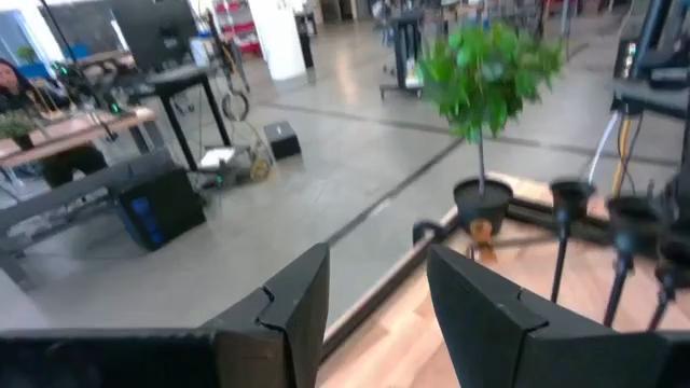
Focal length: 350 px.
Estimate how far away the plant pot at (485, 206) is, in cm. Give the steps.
Physical span: about 9.8 cm
Opposite edges: (456, 203), (506, 208)
Apparent span = sqrt((506 - 456)^2 + (208 - 203)^2) = 50 px
Distance from the camera = focal length * physical span / apparent span = 350 * 9.8 / 50 = 68.6 cm
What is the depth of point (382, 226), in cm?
226.0
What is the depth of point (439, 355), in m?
0.545
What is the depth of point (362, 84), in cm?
520.1
